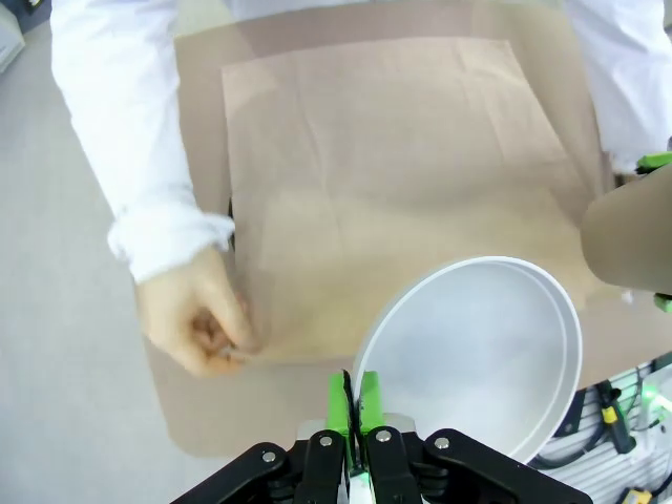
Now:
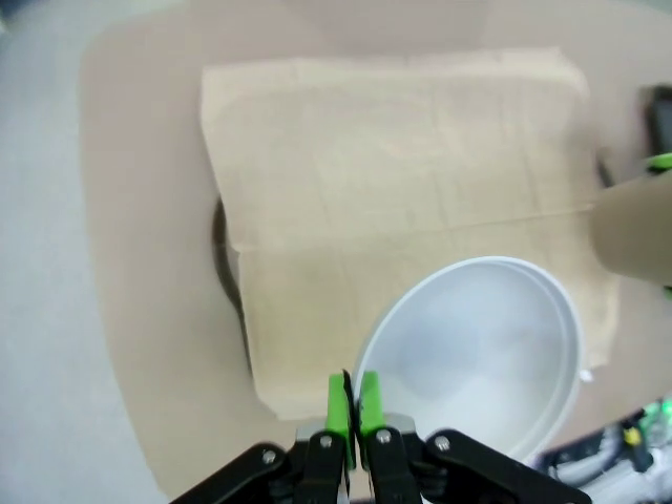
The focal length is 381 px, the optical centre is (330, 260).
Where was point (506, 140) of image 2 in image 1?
[457, 141]
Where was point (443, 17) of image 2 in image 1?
[405, 43]
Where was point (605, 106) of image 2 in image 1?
[555, 108]
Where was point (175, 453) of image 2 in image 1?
[185, 404]
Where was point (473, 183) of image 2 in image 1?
[427, 176]
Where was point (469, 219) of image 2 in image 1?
[425, 205]
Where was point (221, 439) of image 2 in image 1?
[223, 390]
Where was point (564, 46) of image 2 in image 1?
[516, 59]
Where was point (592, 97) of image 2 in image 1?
[542, 101]
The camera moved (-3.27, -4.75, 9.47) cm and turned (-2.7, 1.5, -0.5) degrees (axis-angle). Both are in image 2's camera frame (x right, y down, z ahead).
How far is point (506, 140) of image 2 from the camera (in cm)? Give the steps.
Match in image 1: (457, 141)
Lens distortion: too large to triangulate
Estimated depth ~ 36.2 cm
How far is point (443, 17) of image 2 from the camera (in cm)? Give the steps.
Match in image 1: (405, 43)
Lens distortion: too large to triangulate
Estimated depth ~ 35.5 cm
